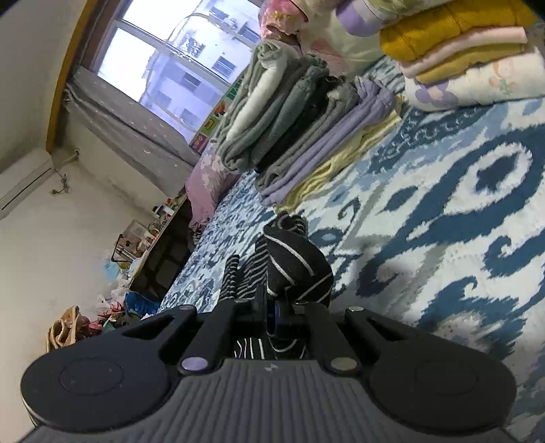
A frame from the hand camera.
what is distance of the blanket at column 443, row 204 to the camera
Report lengths in mm. -> About 168 mm from the camera.
Please tell me the depth of the spot at pixel column 98, row 321 as seen from the camera. Report lengths in mm. -> About 1222 mm.
Which has the larger distance to the camera, the spot at pixel column 402, row 205 or the spot at pixel column 133, row 184? -> The spot at pixel column 133, row 184 is farther.
How far away from the viewer does the spot at pixel column 76, row 185 sit? Report lengths in mm. -> 1917 mm from the camera.
Give the depth of the spot at pixel column 356, row 236 relative to the camera. Report lengths in mm. -> 247 mm from the camera.
Work out how far the spot at pixel column 393, row 135 is from the camera's viewpoint. Report lengths in mm. -> About 298 mm.
Is the gap between the camera and the spot at pixel column 143, row 407 smaller than 60 mm? -> yes
